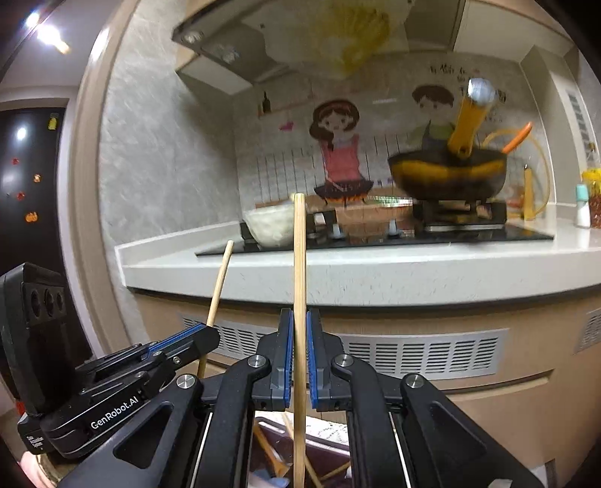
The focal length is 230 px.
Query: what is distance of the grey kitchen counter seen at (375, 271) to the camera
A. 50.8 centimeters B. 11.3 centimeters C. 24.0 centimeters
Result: C.
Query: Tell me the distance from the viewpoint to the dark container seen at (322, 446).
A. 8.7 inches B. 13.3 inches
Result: A.
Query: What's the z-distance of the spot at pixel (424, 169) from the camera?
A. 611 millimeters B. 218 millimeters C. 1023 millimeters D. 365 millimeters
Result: D.
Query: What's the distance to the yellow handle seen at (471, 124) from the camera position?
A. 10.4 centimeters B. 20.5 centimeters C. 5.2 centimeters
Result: B.
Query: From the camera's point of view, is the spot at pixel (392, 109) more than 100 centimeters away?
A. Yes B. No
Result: B.
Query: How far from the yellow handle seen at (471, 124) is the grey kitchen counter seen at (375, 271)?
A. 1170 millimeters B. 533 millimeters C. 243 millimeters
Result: C.
